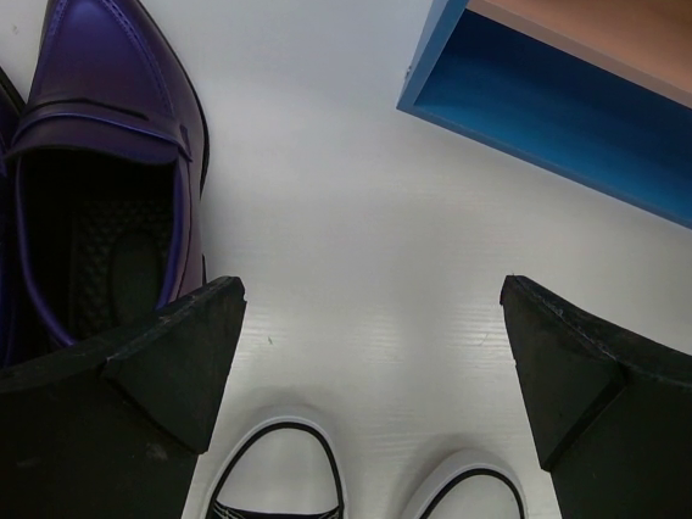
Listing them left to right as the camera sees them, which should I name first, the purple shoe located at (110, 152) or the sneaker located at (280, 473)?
the purple shoe
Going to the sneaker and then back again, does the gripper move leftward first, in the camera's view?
yes
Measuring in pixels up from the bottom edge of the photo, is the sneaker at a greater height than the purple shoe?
no
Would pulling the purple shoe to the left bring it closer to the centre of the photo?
no
